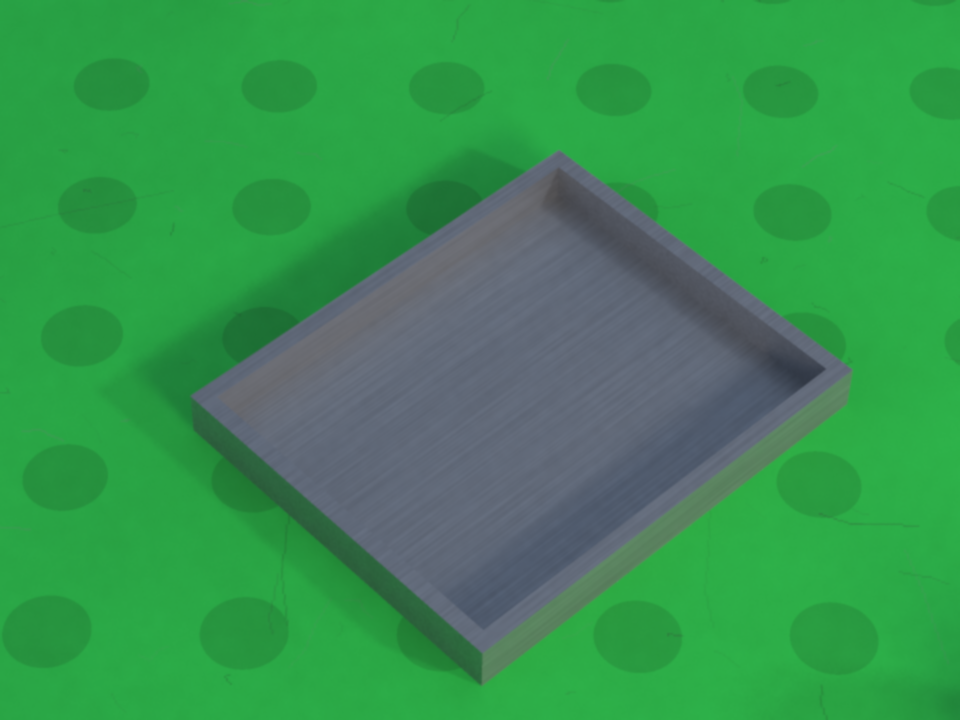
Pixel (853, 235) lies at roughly 852mm from the camera.
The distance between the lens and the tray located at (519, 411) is 803mm.
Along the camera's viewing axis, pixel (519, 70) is 896mm out.
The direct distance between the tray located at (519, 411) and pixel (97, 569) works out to 124mm.
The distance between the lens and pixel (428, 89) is 890mm.
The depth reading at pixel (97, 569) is 769mm.
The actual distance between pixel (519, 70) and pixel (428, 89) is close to 29mm.
